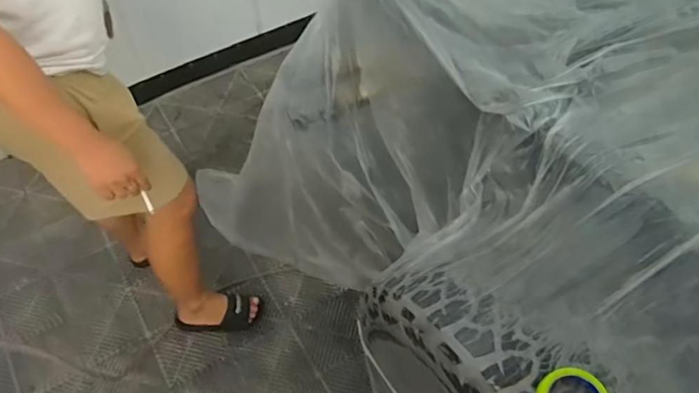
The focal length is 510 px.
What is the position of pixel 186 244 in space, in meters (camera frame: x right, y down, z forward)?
(-0.445, 0.131, 1.374)

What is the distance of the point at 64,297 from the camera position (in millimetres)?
1774

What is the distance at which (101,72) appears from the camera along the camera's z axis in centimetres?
110.0

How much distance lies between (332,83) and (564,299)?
724 mm

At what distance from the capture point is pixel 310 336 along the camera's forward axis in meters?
1.626

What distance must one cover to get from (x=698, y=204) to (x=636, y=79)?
1.367 feet

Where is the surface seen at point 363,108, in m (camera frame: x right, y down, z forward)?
(0.032, -0.219, 1.306)

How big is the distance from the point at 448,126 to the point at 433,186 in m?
0.199

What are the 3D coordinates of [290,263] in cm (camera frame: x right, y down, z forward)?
(-21.0, 23.5, 176.8)

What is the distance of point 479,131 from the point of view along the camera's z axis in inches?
36.72

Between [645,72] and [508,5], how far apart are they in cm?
33.1

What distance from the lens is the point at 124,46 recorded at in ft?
7.087

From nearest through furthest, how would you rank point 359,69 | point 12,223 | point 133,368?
point 359,69 < point 133,368 < point 12,223

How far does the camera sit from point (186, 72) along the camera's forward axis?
2.313 metres

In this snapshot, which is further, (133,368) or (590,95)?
(133,368)

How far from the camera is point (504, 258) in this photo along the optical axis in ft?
2.926

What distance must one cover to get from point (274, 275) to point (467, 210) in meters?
0.957

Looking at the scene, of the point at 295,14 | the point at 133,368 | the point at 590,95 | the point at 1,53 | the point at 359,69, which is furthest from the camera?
the point at 295,14

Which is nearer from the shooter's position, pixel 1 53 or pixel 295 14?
pixel 1 53

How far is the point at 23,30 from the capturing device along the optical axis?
0.869 m

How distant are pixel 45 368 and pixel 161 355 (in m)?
0.364

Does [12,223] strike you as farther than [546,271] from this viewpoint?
Yes

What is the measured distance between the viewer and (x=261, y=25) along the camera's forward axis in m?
2.347
